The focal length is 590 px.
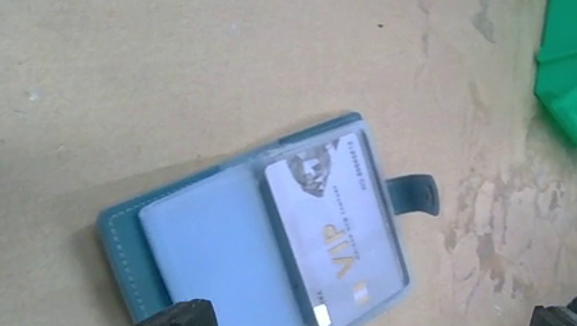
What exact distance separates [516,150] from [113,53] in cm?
32.2

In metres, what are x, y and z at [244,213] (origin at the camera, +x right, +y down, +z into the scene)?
(-0.017, 0.021, 0.252)

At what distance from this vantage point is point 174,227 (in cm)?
22.5

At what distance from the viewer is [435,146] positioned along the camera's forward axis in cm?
37.1

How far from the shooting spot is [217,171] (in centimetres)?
25.2

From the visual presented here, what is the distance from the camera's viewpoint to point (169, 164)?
24.7cm

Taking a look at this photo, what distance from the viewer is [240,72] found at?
276 mm

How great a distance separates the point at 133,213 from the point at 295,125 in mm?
101

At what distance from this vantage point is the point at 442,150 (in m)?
0.377

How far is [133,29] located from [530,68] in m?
0.352

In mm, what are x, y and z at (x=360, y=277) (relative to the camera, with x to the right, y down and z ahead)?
(36, 57, 285)

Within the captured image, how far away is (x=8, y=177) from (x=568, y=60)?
41.5cm

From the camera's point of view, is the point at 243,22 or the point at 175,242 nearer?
the point at 175,242

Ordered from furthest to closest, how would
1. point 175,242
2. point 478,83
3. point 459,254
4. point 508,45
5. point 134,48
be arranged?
point 508,45
point 478,83
point 459,254
point 134,48
point 175,242

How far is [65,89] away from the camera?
226 mm

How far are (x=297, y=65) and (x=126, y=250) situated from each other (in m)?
0.129

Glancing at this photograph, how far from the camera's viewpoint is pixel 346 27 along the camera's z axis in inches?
12.90

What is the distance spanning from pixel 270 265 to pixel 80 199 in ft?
0.259

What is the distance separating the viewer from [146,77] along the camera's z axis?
0.808 ft

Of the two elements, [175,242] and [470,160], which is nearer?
[175,242]

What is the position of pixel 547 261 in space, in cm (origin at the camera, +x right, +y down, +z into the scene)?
(22.1, 8.4, 46.6)

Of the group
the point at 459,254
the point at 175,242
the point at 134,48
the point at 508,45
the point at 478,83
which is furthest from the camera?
the point at 508,45

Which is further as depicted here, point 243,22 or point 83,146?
point 243,22
